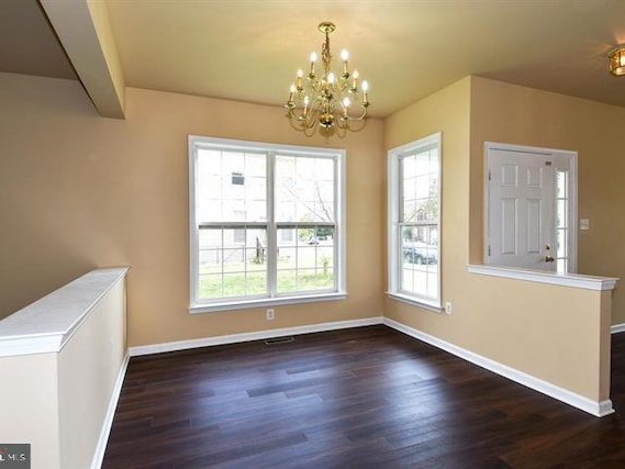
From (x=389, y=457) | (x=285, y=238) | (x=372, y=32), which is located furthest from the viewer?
(x=285, y=238)

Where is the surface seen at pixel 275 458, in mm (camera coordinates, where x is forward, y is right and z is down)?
(1989, -214, 1274)

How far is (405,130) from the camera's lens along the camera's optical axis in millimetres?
4244

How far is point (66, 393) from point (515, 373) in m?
3.18

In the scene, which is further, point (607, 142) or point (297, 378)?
point (607, 142)

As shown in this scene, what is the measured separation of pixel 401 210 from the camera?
14.7ft

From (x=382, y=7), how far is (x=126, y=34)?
6.01ft

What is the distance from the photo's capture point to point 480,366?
3264 mm

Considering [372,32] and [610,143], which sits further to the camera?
[610,143]

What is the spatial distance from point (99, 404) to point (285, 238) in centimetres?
255

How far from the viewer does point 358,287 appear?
4.55 meters

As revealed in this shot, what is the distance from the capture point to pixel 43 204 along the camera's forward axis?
3194 millimetres

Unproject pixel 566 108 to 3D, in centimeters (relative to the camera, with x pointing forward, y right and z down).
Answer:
(387, 275, -137)

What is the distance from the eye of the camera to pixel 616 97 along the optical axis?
397 cm

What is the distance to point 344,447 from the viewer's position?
6.85 feet

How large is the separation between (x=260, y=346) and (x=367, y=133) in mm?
2920

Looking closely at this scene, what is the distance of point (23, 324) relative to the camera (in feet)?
4.13

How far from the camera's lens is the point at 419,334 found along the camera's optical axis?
4050mm

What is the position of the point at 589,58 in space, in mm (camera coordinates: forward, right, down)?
(3031, 2351, -1494)

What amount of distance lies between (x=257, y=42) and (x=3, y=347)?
2.49 meters

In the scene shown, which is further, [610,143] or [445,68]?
[610,143]

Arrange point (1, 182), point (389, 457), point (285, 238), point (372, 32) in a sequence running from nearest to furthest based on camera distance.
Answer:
1. point (389, 457)
2. point (372, 32)
3. point (1, 182)
4. point (285, 238)

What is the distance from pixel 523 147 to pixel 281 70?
8.31ft
